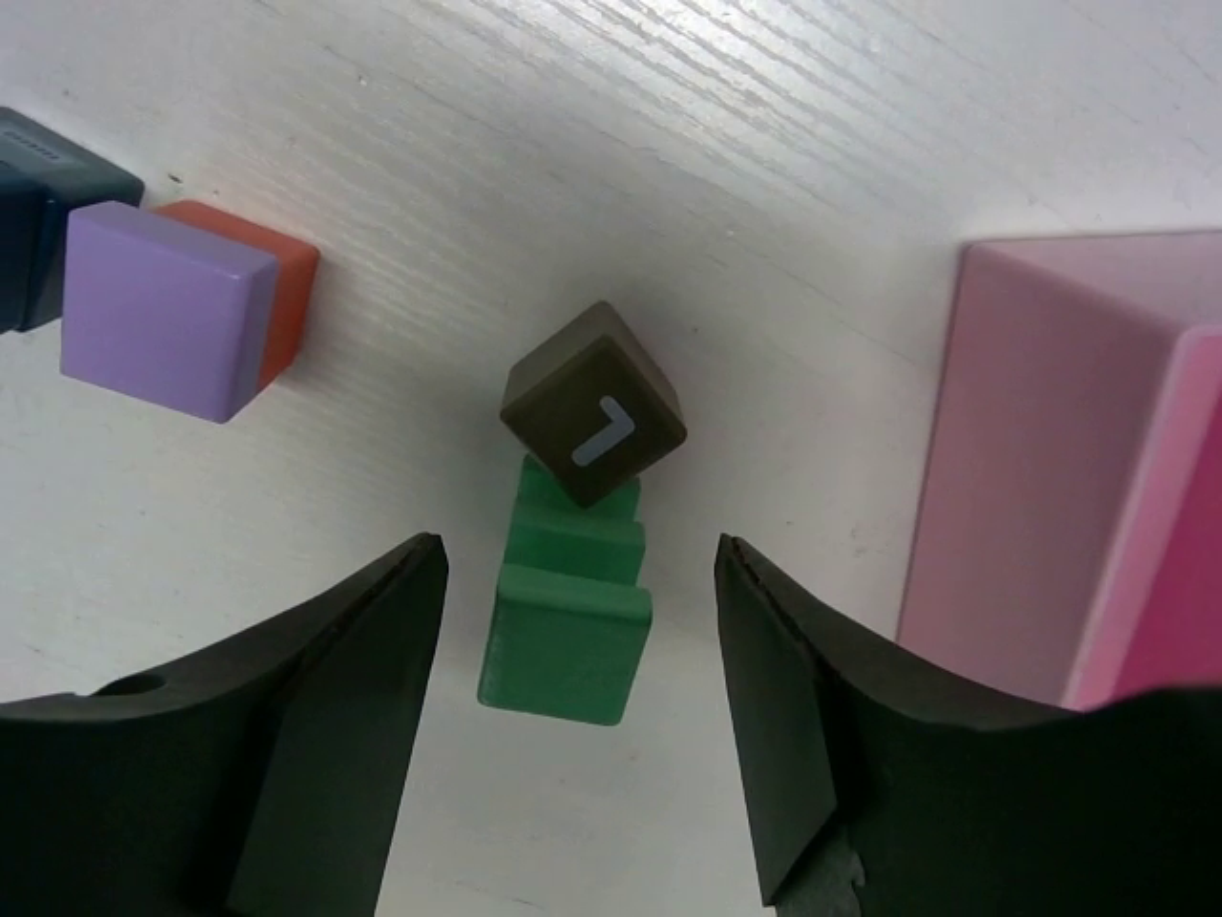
If this picture were projected onto a screen, which side would the lilac block at pixel (167,300) be on for the audience in front: right or left?

Left.

Drag the pink tray at pixel (1066,572) horizontally toward the nearest side edge of the frame. Which of its sides is at the front, right or left?

Right.

If the lilac block at pixel (167,300) drifted to the left in the image and the green stepped block at pixel (569,616) didn't move, would the two get closer horizontally?

No.

If an object at the centre and the pink tray at pixel (1066,572) were listed from left to right, would the pink tray at pixel (1066,572) be listed before or after the centre object?

After.

